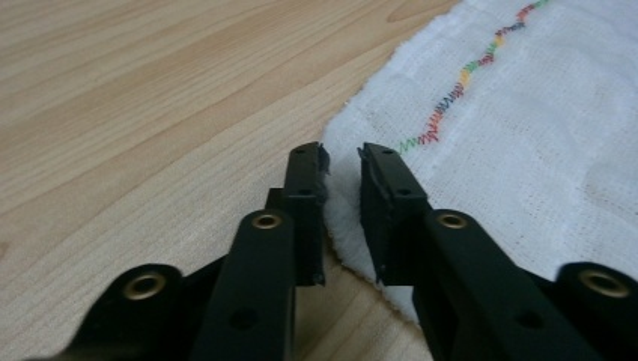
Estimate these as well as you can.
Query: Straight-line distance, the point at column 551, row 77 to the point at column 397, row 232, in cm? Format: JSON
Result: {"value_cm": 13.3}
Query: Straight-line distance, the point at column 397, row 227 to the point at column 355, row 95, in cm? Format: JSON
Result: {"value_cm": 7.2}
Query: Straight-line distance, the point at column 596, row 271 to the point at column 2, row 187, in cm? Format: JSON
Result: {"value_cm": 15.7}
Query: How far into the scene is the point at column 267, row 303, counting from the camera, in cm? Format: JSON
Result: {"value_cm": 5.2}
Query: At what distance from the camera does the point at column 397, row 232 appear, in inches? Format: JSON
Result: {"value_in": 3.0}
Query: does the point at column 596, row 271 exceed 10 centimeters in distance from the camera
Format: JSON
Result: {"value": false}
